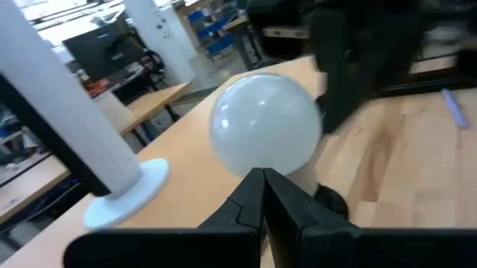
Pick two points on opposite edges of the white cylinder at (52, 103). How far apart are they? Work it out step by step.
True size ≈ 11.8 cm
Edges: (39, 114), (77, 83)
Size in pixels = √((77 - 39)² + (114 - 83)²) = 49 px
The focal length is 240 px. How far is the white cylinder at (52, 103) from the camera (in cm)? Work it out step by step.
Depth = focal length · true size / size in pixels = 240 · 11.8 / 49 = 57.8 cm
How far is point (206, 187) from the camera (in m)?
0.606
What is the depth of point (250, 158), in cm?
12.3
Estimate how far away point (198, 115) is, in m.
1.116
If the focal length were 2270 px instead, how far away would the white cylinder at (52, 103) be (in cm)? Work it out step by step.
Depth = focal length · true size / size in pixels = 2270 · 11.8 / 49 = 546.7 cm
